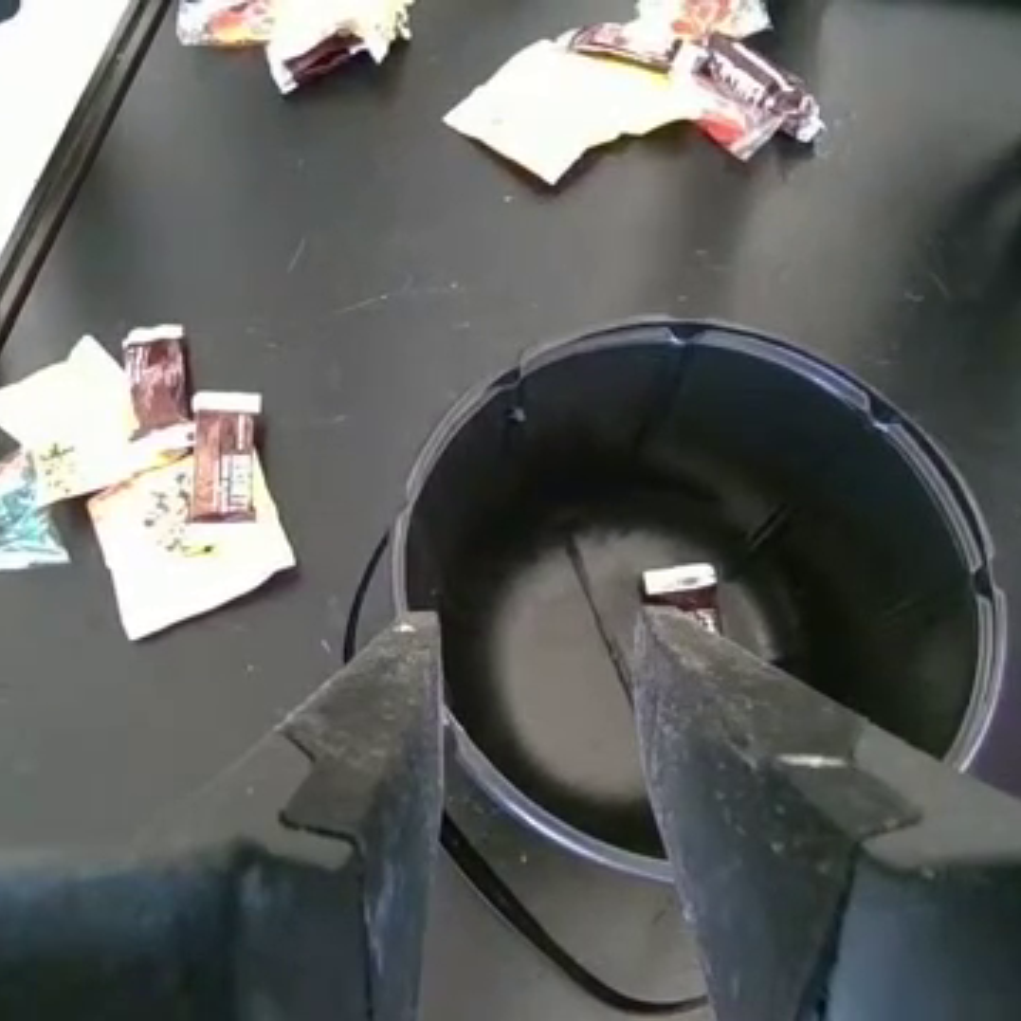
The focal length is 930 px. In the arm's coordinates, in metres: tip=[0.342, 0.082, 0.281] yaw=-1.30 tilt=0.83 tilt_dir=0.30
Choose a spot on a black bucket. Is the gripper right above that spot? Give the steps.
Black bucket: at (669, 445)
Spot straight below the gripper: (491, 877)
Gap right in the image ≈ 0.073 m
Gap up in the image ≈ 0.156 m
Image right, in the arm's axes = (cos(yaw), sin(yaw)) = (cos(-1.30), sin(-1.30)) = (0.267, -0.964)
Image up, in the arm's axes = (-sin(yaw), cos(yaw)) = (0.964, 0.267)
Move = gap right · image right + gap up · image up = 0.073 · (0.267, -0.964) + 0.156 · (0.964, 0.267) = (0.170, -0.029) m
Target = tip + move = (0.342, 0.082) + (0.170, -0.029) = (0.512, 0.053) m
Distance to move = √(0.170² + (-0.029)²) = 0.172 m
Lined up (within 0.02 m)? 0.172 ≥ 0.02, so no
